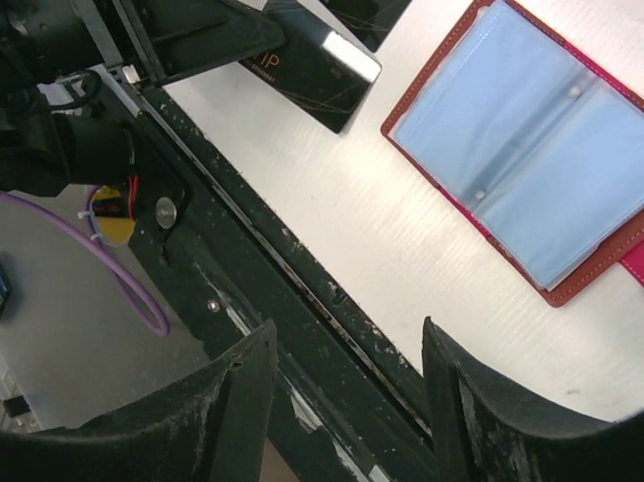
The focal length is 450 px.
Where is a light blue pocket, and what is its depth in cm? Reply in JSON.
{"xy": [531, 141], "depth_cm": 24.1}
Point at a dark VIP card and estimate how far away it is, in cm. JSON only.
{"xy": [319, 68], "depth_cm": 31.0}
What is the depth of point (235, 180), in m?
0.39
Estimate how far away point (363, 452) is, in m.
0.34
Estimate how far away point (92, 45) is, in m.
0.27
